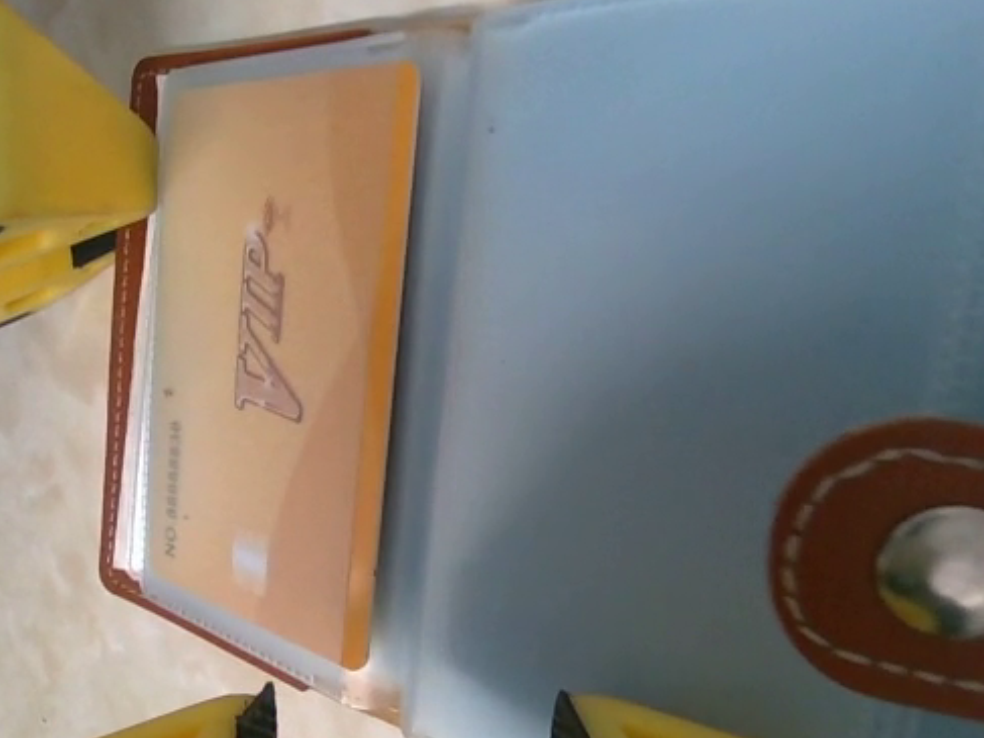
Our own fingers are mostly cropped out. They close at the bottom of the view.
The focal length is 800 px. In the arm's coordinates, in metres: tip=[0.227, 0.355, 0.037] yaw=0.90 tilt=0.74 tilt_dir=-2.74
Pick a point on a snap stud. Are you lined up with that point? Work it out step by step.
Snap stud: at (958, 571)
Where the gripper would land if lowered vertically: (485, 689)
Gap right in the picture ≈ 0.052 m
Gap up in the picture ≈ 0.028 m
Picture right, in the arm's axes = (cos(yaw), sin(yaw)) = (cos(0.90), sin(0.90)) = (0.622, 0.783)
Picture up, in the arm's axes = (-sin(yaw), cos(yaw)) = (-0.783, 0.622)
Move = gap right × picture right + gap up × picture up = 0.052 × (0.622, 0.783) + 0.028 × (-0.783, 0.622) = (0.010, 0.058) m
New position = tip + move = (0.227, 0.355) + (0.010, 0.058) = (0.237, 0.413) m
Length of the move = √(0.010² + 0.058²) = 0.059 m
Lined up (within 0.02 m)? 0.059 ≥ 0.02, so no
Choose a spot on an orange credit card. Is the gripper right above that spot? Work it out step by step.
Orange credit card: at (277, 344)
Where the gripper would land if lowered vertically: (485, 689)
Gap right in the picture ≈ -0.037 m
Gap up in the picture ≈ 0.045 m
Picture right, in the arm's axes = (cos(yaw), sin(yaw)) = (cos(0.90), sin(0.90)) = (0.622, 0.783)
Picture up, in the arm's axes = (-sin(yaw), cos(yaw)) = (-0.783, 0.622)
Move = gap right × picture right + gap up × picture up = -0.037 × (0.622, 0.783) + 0.045 × (-0.783, 0.622) = (-0.058, -0.001) m
New position = tip + move = (0.227, 0.355) + (-0.058, -0.001) = (0.169, 0.354) m
Length of the move = √((-0.058)² + (-0.001)²) = 0.058 m
Lined up (within 0.02 m)? 0.058 ≥ 0.02, so no
